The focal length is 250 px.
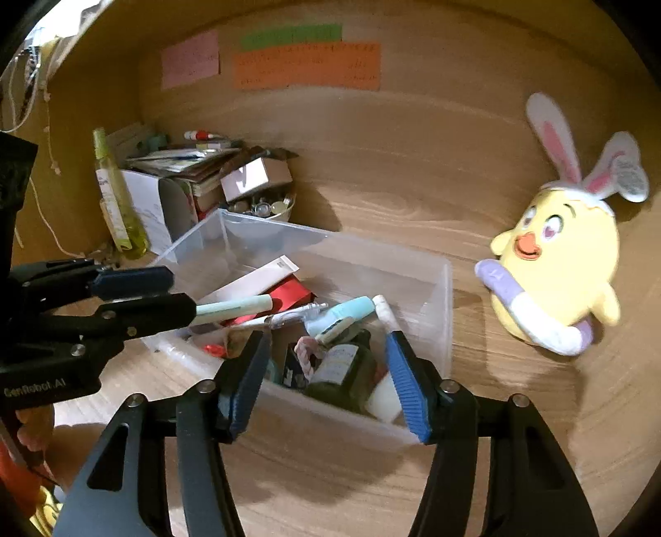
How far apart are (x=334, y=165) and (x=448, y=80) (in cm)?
19.2

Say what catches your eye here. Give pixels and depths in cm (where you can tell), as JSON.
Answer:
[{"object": "dark green bottle", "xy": [342, 371], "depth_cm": 15.8}, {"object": "green strip", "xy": [291, 36]}, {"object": "wooden back panel", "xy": [413, 123], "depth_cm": 25.4}, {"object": "yellow-green bottle", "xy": [120, 206], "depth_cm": 27.4}, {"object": "clear plastic bin", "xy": [429, 298]}, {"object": "pink note", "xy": [190, 57]}]

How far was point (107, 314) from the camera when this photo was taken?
0.265 ft

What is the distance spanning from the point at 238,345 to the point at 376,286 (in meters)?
0.148

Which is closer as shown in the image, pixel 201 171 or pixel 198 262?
pixel 198 262

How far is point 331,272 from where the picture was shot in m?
0.269

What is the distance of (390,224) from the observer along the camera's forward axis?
0.350 meters

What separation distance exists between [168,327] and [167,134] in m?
0.448

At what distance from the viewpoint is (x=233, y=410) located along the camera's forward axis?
6.6cm

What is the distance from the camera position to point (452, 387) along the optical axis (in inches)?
2.86

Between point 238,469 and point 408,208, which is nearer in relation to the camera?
point 238,469

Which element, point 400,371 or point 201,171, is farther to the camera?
point 201,171

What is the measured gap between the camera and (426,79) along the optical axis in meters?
0.212

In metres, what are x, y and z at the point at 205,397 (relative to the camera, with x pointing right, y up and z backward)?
(-0.037, -0.038, -0.067)

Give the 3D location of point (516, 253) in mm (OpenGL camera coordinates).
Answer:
(194, 22, -206)

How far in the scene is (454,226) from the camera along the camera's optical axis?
1.035ft

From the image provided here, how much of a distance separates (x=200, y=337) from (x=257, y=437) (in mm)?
96

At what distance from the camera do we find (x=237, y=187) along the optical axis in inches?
12.00
